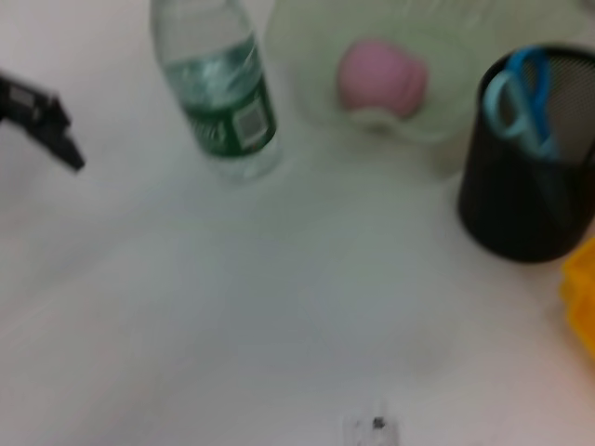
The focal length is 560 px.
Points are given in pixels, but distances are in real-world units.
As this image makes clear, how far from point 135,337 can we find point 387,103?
0.22m

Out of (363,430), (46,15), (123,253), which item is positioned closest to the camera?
(363,430)

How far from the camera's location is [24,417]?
332mm

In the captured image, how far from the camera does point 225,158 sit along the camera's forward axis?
1.238 ft

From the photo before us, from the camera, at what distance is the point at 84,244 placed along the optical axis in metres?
0.39

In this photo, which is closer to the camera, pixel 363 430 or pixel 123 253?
pixel 363 430

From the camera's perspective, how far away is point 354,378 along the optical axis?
0.32m

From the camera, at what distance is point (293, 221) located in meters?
0.38

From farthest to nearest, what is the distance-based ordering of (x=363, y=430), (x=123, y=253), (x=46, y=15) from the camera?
(x=46, y=15)
(x=123, y=253)
(x=363, y=430)

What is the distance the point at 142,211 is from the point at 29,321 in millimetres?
101

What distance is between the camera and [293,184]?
1.299ft

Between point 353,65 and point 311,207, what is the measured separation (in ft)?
0.33

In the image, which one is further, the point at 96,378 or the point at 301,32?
the point at 301,32

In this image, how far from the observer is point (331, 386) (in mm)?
319

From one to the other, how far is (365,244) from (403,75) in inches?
4.62

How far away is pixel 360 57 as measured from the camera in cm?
38.5

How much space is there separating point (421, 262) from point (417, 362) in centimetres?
6.4

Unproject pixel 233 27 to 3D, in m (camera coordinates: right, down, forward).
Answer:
(-0.039, -0.109, 0.312)

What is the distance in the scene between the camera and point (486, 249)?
0.35 meters

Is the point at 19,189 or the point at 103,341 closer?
the point at 103,341

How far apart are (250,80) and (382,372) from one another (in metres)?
0.19

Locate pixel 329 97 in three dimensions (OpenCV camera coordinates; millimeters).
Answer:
(20, -99, 436)

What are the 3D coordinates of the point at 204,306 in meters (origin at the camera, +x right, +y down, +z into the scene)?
(-0.062, 0.052, 0.355)
